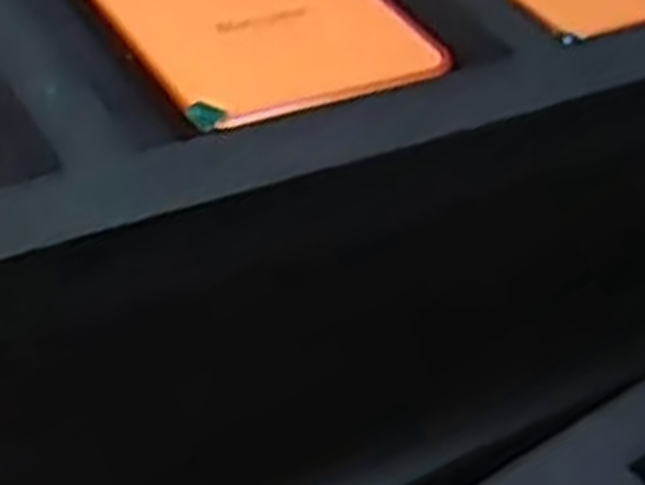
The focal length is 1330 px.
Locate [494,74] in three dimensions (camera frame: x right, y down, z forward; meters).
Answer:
(0.041, -0.041, 0.325)

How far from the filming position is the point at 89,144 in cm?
28.2

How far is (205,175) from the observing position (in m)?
0.271

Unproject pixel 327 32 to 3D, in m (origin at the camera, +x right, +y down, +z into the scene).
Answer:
(0.001, -0.054, 0.344)

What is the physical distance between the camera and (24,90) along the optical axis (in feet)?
0.962

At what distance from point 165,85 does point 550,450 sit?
0.528ft

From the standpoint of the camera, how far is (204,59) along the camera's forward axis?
0.330 meters

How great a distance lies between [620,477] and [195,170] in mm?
180

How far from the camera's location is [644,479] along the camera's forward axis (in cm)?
39.1

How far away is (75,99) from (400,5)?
0.336 ft

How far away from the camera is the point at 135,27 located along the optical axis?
338 mm

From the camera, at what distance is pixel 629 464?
0.392m

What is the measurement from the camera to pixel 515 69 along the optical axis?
1.070 feet

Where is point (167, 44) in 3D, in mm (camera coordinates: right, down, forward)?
(-39, -50, 334)

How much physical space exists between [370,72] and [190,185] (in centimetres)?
7.7

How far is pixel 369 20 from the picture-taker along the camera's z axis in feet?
1.150
